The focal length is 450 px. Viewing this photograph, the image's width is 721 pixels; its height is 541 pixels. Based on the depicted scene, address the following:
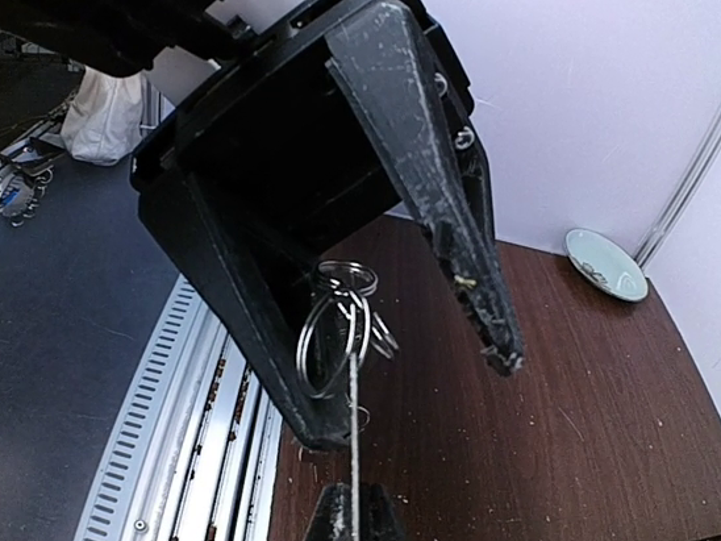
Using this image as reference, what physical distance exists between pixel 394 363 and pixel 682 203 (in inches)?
27.63

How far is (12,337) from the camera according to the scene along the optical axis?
0.39 meters

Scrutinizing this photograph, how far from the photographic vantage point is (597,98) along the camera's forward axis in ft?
2.15

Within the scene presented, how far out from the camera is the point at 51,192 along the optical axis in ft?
1.88

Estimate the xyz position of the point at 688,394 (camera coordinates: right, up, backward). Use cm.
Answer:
(54.0, -20.5, -57.9)

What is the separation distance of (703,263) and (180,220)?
89.6cm

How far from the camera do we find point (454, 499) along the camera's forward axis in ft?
1.29

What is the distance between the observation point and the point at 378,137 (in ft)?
0.27

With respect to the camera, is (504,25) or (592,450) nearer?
(592,450)

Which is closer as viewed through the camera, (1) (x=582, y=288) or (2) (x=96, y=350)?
(2) (x=96, y=350)

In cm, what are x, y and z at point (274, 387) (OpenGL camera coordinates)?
(-1.8, -2.4, -8.9)

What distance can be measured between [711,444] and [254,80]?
766mm

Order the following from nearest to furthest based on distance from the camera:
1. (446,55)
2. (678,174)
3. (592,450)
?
(446,55) < (592,450) < (678,174)

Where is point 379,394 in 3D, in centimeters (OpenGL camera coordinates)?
(2.1, -13.4, -47.2)

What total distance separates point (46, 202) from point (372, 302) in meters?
0.51

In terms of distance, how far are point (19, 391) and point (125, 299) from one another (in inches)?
6.66

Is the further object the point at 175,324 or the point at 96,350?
the point at 175,324

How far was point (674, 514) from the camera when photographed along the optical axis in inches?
16.16

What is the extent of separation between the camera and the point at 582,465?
17.70 inches

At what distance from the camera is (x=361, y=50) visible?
86 mm

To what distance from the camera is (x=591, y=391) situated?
542 millimetres

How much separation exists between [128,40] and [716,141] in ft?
3.13

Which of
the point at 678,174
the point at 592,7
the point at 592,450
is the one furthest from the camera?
the point at 678,174
